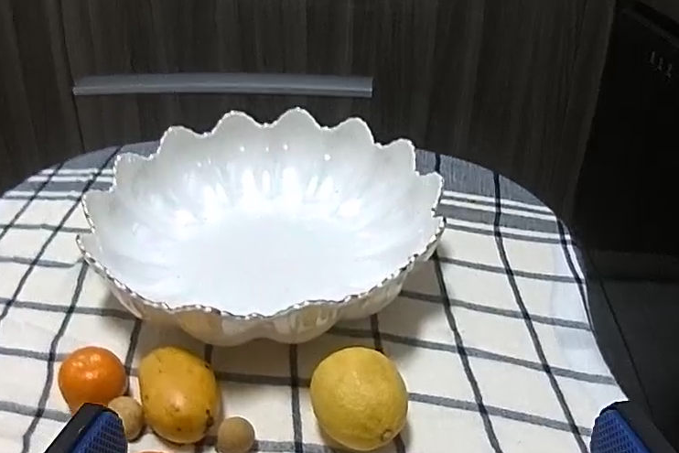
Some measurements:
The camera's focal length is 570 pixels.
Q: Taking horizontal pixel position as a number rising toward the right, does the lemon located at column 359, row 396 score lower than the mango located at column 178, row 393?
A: no
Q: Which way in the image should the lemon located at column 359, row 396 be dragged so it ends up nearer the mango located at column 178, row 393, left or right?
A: left
